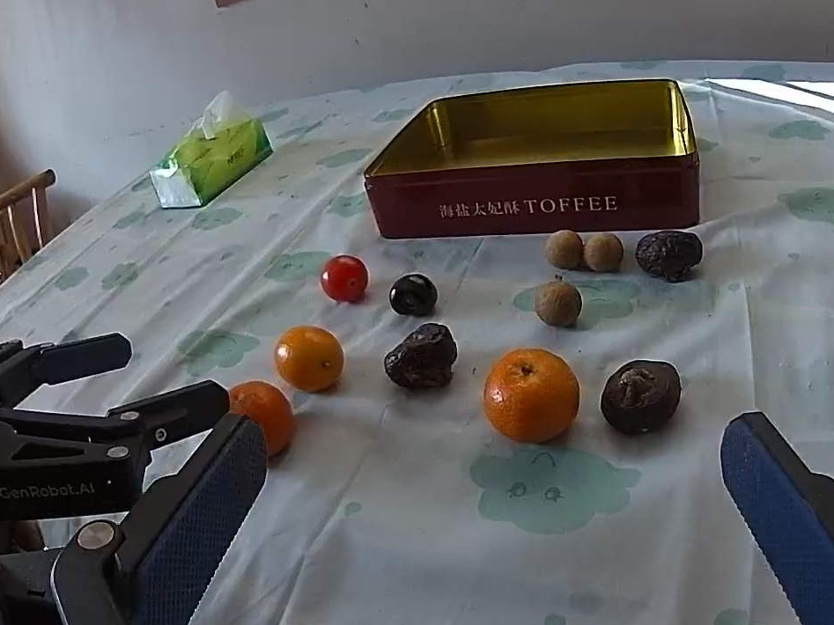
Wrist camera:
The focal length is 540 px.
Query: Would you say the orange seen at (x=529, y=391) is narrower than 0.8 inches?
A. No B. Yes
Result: A
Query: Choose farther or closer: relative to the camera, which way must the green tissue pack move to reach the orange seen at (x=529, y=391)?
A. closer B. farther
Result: A
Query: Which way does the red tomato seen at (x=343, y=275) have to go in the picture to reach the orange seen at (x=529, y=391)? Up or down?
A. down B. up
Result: A
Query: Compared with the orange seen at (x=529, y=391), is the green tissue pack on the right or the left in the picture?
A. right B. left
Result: B
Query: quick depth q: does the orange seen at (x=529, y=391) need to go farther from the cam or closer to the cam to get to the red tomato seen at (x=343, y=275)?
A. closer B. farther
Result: B
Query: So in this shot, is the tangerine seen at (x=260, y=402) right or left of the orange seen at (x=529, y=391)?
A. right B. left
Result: B
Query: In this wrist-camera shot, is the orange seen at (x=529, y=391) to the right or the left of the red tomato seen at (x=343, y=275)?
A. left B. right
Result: B
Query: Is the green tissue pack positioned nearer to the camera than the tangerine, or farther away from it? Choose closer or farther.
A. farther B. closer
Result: A
